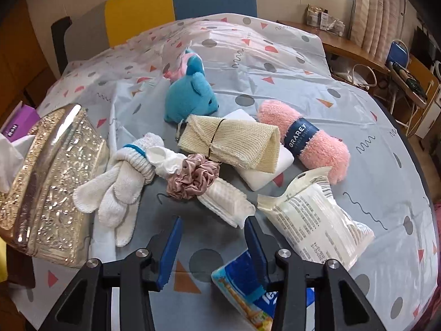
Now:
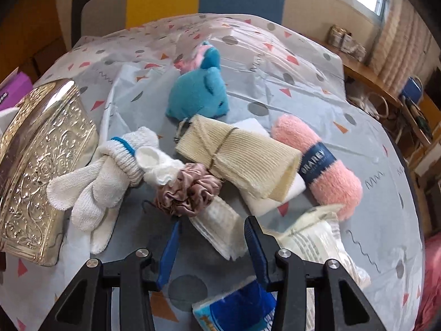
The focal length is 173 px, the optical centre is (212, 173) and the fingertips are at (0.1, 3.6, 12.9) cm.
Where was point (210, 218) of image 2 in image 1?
[215, 194]
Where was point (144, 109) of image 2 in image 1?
[145, 119]
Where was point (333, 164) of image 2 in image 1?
[316, 134]
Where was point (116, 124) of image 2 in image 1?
[122, 136]
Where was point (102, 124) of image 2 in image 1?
[110, 138]
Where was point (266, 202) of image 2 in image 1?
[260, 175]
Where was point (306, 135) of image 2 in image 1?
[288, 114]
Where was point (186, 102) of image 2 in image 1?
[180, 106]
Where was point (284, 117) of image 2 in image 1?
[266, 103]
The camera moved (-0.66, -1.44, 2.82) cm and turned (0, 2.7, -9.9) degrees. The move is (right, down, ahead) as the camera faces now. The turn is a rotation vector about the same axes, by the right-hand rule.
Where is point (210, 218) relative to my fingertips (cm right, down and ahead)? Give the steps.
Same point in image 1: (215, 194)
Lens distortion: small
Corrected for the turn = (215, 194) rotated by (0, -2.7, 9.9) degrees = (203, 194)
Shift in y = 194 - 218 = -24 px
Pixels from centre = 194 - 173 = 21 px
Depth = (focal length · move down - pixels from centre · move ahead) / shift = (173 · (-1.44) - 21 · 2.82) / (-24) = (-249.12 - 59.22) / (-24) = -308.34 / (-24) = 12.8 cm
Right of the camera = (x - centre x) · depth / focal length = (210 - 212) · 12.8 / 173 = -0.1 cm
Down from the camera = (y - centre y) · depth / focal length = (218 - 173) · 12.8 / 173 = 3.3 cm
Offset = (right, down, depth) - fingertips = (-0.1, 3.3, 12.8) - (0.1, 3.6, 12.9) = (-0.2, -0.3, -0.1) cm
If I closed now, would that point be between the fingertips? yes
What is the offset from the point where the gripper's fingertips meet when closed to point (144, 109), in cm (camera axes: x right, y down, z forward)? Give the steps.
Same point in image 1: (145, 119)
Lens distortion: too large to triangulate
Depth by eye ≈ 20.7 cm
Right of the camera ≈ -9.1 cm
Down from the camera ≈ -8.6 cm
Offset = (right, down, depth) - fingertips = (-9.1, -8.6, 20.7) - (0.1, 3.6, 12.9) = (-9.2, -12.2, 7.8) cm
If I closed now, would that point be between the fingertips? no
